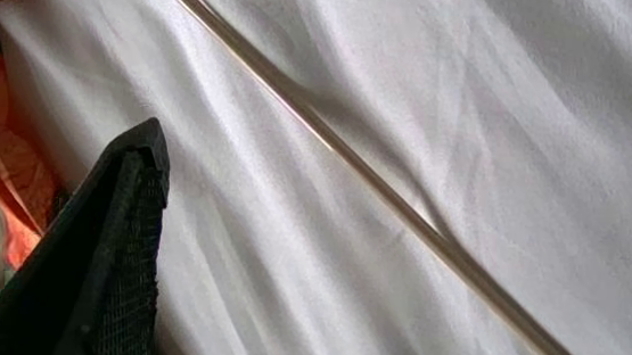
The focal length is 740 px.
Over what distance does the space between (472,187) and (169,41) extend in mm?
106

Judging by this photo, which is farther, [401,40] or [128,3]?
[128,3]

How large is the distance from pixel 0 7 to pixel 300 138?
146mm

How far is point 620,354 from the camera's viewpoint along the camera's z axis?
0.525 ft

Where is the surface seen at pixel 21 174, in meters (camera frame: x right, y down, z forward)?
(-0.113, -0.001, 0.295)

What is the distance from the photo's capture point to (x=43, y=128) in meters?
0.30

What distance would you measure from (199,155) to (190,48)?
1.49 inches

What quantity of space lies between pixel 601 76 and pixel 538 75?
0.53 inches

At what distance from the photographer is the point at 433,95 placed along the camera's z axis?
16.5cm

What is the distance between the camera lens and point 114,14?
0.24 m

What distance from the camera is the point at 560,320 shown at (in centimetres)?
16.7

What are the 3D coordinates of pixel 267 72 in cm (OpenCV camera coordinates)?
(-1.3, -2.8, 20.0)

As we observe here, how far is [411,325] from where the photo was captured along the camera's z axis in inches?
8.11

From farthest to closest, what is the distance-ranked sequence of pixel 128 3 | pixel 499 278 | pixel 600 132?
pixel 128 3
pixel 499 278
pixel 600 132

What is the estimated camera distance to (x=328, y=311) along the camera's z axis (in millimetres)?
229

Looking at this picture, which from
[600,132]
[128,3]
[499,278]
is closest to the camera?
[600,132]

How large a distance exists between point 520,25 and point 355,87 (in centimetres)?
5.0

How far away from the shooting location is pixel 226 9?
200 millimetres

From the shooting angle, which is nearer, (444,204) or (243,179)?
(444,204)

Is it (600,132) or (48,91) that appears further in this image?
(48,91)

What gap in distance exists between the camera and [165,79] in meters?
0.23

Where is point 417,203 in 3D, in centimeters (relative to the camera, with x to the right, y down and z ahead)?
(2.6, 0.6, 18.4)

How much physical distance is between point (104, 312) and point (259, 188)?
138 millimetres
